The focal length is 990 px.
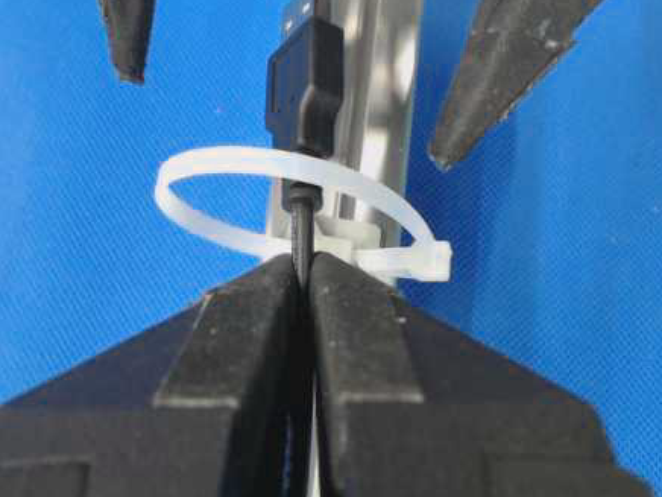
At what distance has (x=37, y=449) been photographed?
8.2cm

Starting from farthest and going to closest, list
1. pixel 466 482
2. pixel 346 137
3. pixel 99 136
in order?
pixel 99 136 → pixel 346 137 → pixel 466 482

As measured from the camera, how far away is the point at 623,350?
0.783 feet

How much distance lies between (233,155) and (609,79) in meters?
0.142

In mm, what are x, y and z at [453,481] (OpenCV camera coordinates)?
(10, 19, 79)

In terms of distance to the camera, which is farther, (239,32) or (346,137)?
(239,32)

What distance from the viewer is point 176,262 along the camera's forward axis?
238 mm

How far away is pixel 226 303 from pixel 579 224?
14.7 cm

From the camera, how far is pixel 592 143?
25.8 cm

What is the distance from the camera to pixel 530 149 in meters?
0.256

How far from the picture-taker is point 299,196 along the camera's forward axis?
16.2cm

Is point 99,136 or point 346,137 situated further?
point 99,136

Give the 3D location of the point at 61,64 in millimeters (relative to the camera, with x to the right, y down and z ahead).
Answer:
(-70, -48, 255)

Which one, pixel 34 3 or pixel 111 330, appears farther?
pixel 34 3

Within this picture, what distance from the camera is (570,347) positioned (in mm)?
238

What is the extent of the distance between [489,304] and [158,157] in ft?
0.295

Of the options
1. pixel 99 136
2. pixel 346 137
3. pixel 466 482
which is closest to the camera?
pixel 466 482

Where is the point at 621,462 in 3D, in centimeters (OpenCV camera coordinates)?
(6.7, 4.9, 22.9)

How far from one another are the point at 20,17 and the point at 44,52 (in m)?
0.013

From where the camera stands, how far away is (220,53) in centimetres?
26.0

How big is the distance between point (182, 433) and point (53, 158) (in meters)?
0.174

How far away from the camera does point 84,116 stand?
0.821 ft

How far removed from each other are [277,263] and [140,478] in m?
0.069
